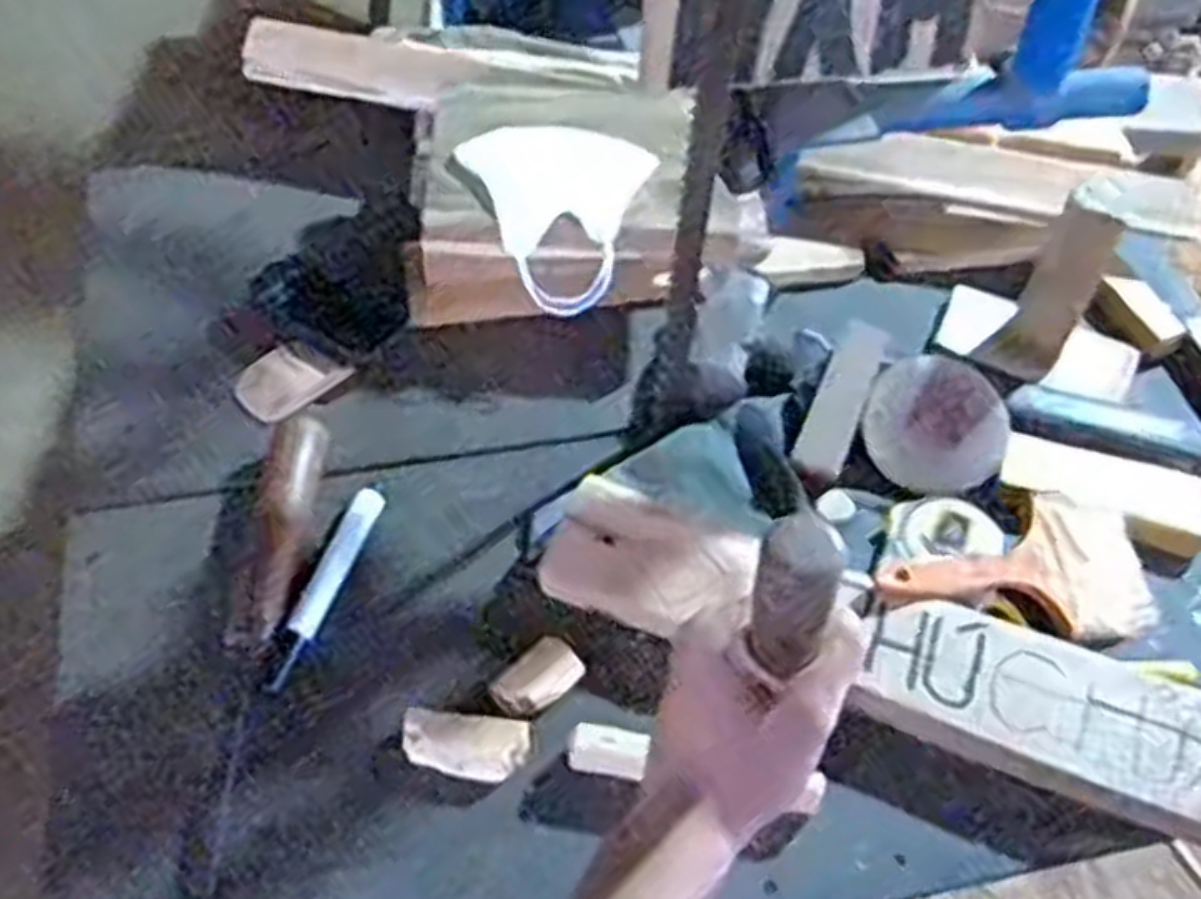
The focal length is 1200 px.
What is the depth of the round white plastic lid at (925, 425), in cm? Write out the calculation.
Opposite edges: (860, 425), (1010, 425)
Actual span ≈ 9.6 cm
Span in the image = 1010 − 860 = 150 px
Distance from the camera = focal length × actual span / span in the image = 1200 × 9.6 / 150 = 76.8 cm
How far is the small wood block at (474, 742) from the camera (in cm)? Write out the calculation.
Opposite edges: (400, 738), (530, 751)
Actual span ≈ 6.8 cm
Span in the image = √((530 − 400)² + (751 − 738)²) = 131 px
Distance from the camera = focal length × actual span / span in the image = 1200 × 6.8 / 131 = 62.3 cm
